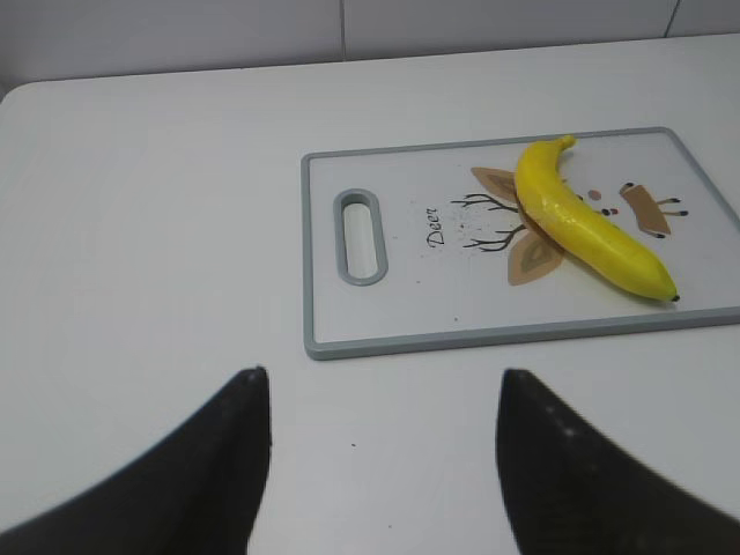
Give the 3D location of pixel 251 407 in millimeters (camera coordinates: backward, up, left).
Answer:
(-105, -27, 23)

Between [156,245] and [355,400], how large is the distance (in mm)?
225

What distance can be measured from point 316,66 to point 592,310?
0.430 meters

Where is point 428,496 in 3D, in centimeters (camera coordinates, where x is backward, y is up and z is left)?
(-34.1, -14.2, -3.2)

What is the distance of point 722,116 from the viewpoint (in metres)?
0.591

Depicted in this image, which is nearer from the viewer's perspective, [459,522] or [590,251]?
[459,522]

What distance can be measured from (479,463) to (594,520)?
298 mm

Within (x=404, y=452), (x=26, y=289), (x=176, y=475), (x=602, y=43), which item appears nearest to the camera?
(x=176, y=475)

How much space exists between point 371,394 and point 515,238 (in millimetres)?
184

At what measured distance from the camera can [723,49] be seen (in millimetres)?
680

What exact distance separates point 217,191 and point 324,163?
10.3 cm

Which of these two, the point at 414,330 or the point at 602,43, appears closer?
the point at 414,330

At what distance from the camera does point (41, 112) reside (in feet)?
2.017

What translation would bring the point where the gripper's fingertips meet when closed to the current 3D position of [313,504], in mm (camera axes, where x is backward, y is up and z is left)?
(-219, -113, 38)

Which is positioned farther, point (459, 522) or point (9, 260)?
point (9, 260)

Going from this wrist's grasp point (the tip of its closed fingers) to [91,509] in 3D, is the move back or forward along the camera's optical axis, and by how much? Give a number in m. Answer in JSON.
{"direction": "back", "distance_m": 0.051}

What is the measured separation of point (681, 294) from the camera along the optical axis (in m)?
0.435

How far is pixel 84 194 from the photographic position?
52.7cm

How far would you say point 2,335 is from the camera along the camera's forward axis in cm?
42.4

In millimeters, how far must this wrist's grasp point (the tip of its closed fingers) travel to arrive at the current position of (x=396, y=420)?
265

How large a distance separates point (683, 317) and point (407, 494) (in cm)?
24.1

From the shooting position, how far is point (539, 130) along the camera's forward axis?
581mm

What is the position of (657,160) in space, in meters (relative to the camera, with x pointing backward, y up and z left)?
(-0.539, 0.094, -0.267)

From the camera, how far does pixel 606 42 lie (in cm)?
69.5

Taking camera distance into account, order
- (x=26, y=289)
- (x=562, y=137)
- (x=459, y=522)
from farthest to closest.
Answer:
1. (x=562, y=137)
2. (x=26, y=289)
3. (x=459, y=522)

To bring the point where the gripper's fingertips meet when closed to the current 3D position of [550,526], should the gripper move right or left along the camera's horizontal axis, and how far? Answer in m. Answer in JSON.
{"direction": "right", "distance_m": 0.026}

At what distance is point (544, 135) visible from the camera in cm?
56.7
